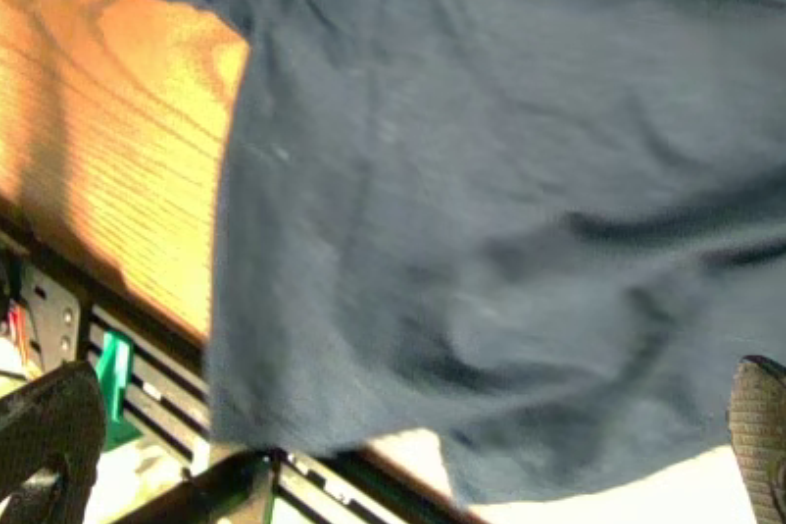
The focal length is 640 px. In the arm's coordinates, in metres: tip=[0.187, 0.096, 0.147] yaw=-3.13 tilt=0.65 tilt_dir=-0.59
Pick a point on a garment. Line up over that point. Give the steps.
Garment: at (641, 103)
Where the gripper would land: (646, 248)
Error right in the image ≈ -0.003 m
Error up in the image ≈ 0.052 m
Image right, in the arm's axes = (cos(yaw), sin(yaw)) = (cos(-3.13), sin(-3.13)) = (-1.000, -0.012)
Image up, in the arm's axes = (-sin(yaw), cos(yaw)) = (0.012, -1.000)
Move = error right × image right + error up × image up = -0.003 × (-1.000, -0.012) + 0.052 × (0.012, -1.000) = (0.004, -0.052) m
Goal = tip + move = (0.187, 0.096) + (0.004, -0.052) = (0.191, 0.044) m
Distance to move = √(0.004² + (-0.052)²) = 0.052 m
Lined up already (within 0.02 m)? 0.052 ≥ 0.02, so no
